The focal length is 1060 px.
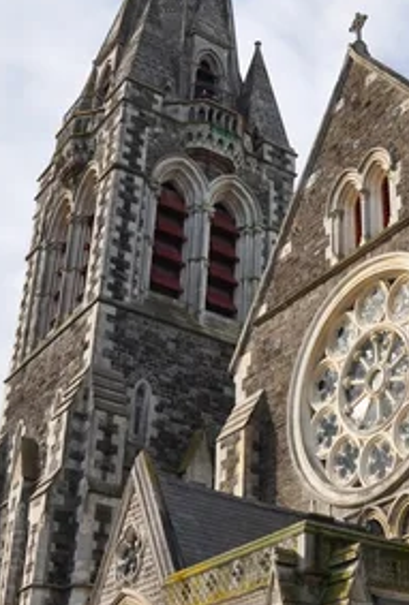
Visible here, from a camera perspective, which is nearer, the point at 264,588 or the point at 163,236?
the point at 264,588

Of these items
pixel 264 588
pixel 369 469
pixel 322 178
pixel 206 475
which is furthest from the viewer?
pixel 206 475

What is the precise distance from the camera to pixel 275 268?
22.2 metres

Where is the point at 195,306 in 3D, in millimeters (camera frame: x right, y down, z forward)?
(-231, 110, 30004)

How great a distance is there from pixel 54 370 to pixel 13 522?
4.33 m

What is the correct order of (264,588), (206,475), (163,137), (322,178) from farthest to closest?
(163,137), (206,475), (322,178), (264,588)

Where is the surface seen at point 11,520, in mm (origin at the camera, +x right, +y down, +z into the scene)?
(-4693, 5331, 26798)

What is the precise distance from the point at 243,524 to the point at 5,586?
1205 cm

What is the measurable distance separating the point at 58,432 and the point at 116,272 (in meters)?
4.99

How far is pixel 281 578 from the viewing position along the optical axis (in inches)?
438

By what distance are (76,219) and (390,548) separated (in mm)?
22330

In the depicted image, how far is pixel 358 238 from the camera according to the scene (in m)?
20.5

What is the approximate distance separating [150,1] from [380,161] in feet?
63.6

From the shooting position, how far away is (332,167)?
70.5 feet

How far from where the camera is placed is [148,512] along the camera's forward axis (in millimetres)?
14625

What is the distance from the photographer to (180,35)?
36.1 meters

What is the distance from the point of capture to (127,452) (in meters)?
25.9

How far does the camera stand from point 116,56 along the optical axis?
3573cm

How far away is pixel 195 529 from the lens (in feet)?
48.2

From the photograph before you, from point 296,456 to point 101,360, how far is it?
341 inches

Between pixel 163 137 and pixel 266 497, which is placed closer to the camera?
pixel 266 497

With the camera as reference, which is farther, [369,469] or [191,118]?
[191,118]

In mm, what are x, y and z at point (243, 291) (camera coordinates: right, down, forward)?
(1146, -324, 31525)
